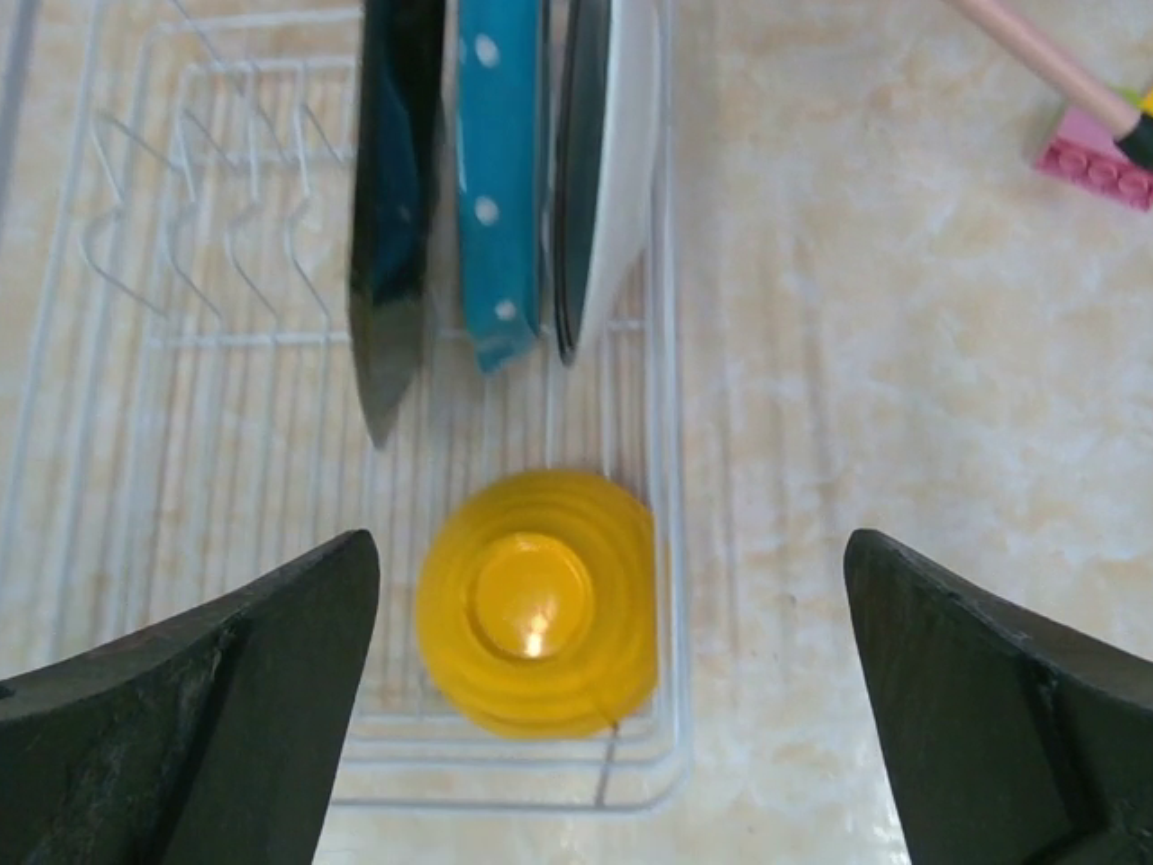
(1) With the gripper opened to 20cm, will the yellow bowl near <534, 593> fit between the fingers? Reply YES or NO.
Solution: YES
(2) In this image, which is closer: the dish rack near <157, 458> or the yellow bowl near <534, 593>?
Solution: yellow bowl
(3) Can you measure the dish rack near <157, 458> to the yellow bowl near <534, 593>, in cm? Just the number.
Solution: 25.2
